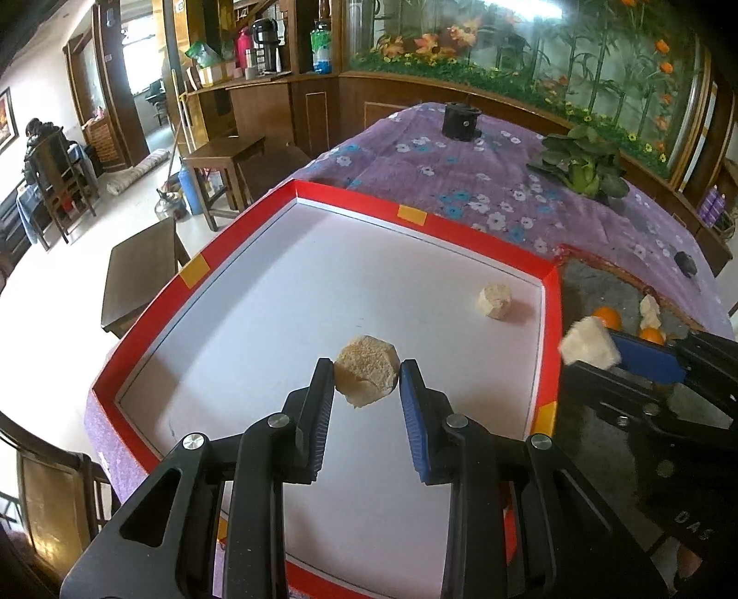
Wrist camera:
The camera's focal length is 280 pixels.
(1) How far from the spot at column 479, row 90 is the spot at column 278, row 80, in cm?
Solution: Roughly 94.8 cm
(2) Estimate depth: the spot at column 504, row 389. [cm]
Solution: Roughly 16.1 cm
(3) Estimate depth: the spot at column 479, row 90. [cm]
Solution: Roughly 93.3 cm
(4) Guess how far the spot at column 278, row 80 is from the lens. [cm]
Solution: Roughly 102.7 cm
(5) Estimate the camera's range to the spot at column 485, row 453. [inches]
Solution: Roughly 2.5 in
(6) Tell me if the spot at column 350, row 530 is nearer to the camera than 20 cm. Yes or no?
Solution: Yes
